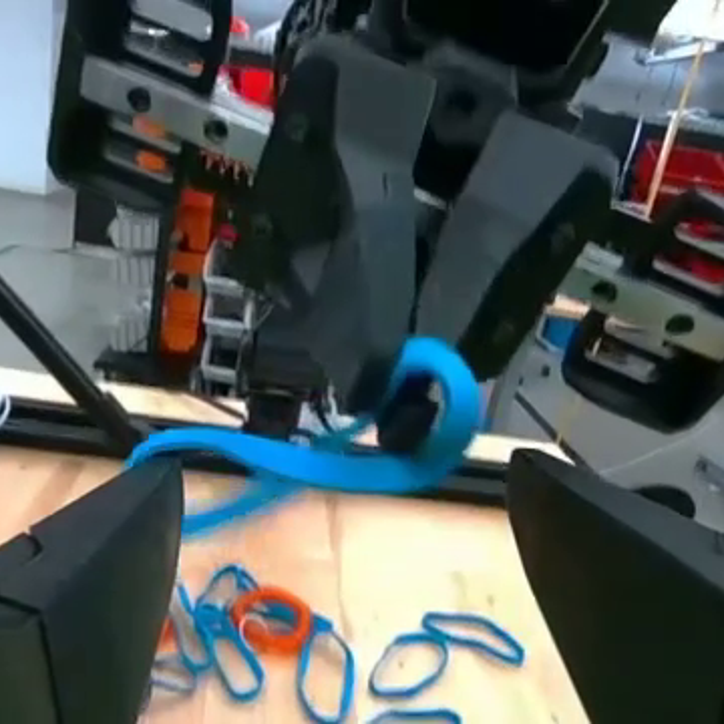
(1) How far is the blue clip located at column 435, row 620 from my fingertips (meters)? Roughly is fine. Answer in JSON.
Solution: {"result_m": 0.43}
